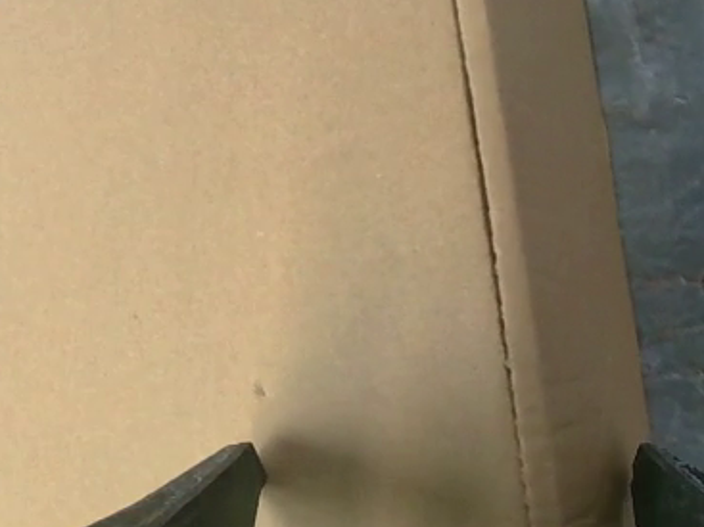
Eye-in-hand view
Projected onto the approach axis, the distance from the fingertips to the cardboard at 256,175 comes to 46 mm.
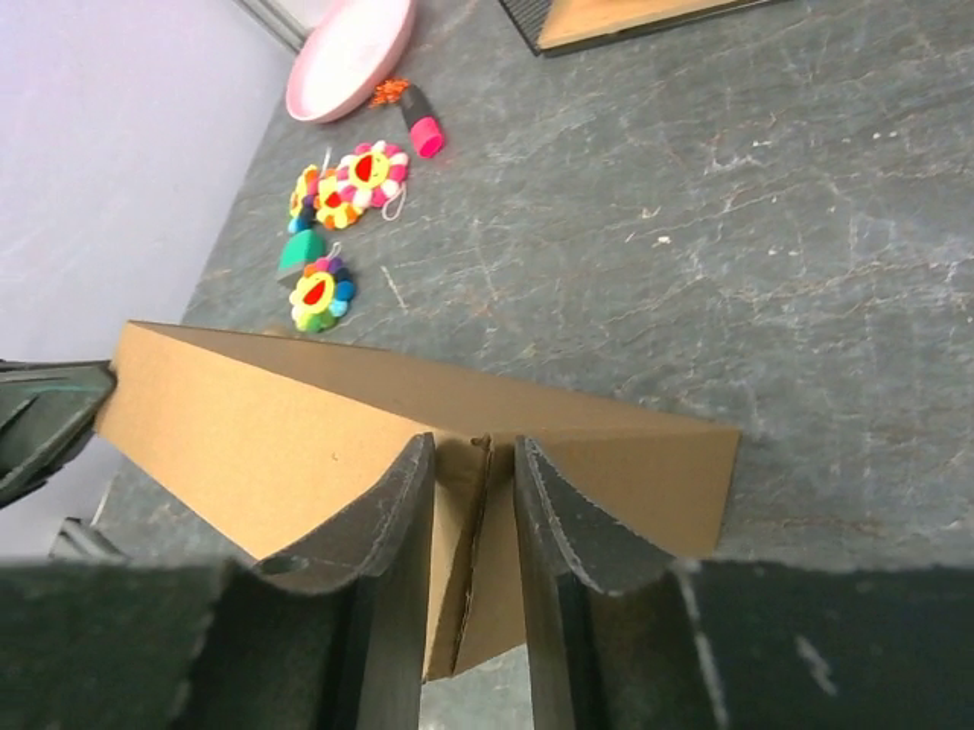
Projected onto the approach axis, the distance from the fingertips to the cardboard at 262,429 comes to 36 mm.
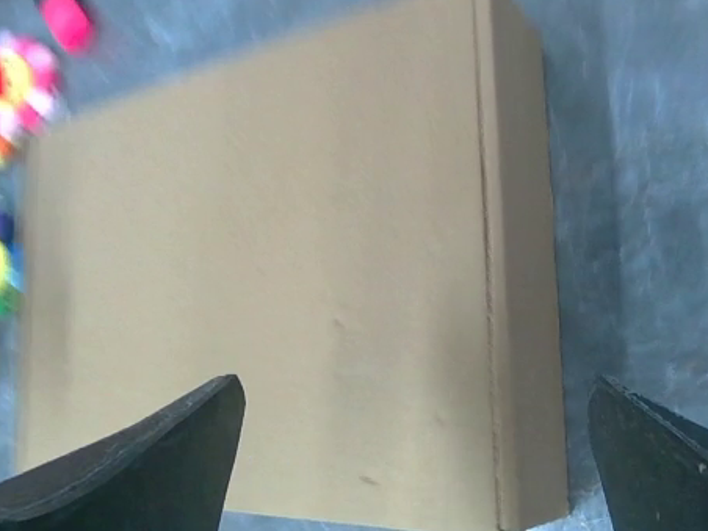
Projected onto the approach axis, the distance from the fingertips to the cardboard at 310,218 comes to 88 mm.
